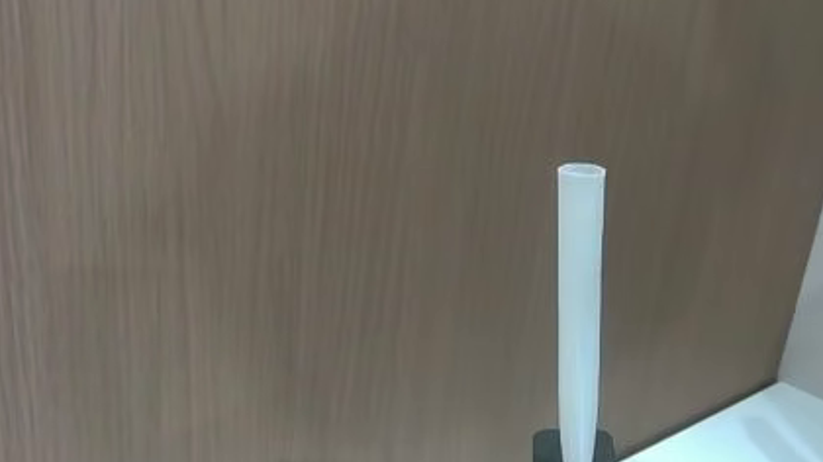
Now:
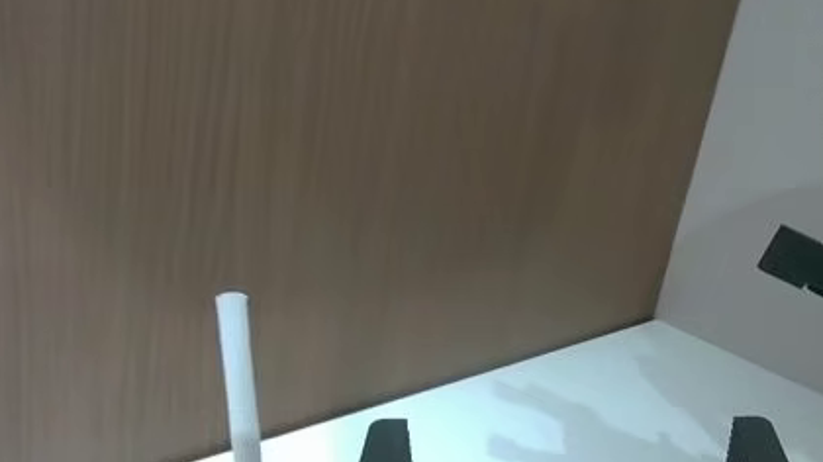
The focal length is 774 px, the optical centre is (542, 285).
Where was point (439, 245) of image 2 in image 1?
hidden
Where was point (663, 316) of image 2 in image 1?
[786, 376]
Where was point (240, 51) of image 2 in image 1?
[406, 192]
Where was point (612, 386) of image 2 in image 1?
out of view
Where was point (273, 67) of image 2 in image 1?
[435, 201]
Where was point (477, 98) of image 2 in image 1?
[618, 196]
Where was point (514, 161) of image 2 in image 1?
[651, 250]
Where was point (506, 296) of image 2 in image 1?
[641, 381]
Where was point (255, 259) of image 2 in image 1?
[416, 386]
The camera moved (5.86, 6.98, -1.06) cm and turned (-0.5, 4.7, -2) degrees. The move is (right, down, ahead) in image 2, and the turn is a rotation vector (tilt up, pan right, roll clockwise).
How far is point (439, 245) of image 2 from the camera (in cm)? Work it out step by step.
Same point in image 1: hidden, so can't triangulate
Depth ≈ 59.3 cm
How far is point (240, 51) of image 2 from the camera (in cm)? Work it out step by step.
Same point in image 1: (406, 192)
Lens distortion: small
Without the rotation = (406, 192) rotated by (0.5, -4.7, 2) degrees = (343, 178)
Disparity in y = 178 − 51 = 127 px
Pixels from centre = 178 − 285 = -107 px
Depth = (focal length × move down − pixels from centre × move ahead) / disparity = (774 × 6.98 − (-107) × (-1.06)) / 127 = (5402.52 − 113.42) / 127 = 5289.1 / 127 = 41.6 cm
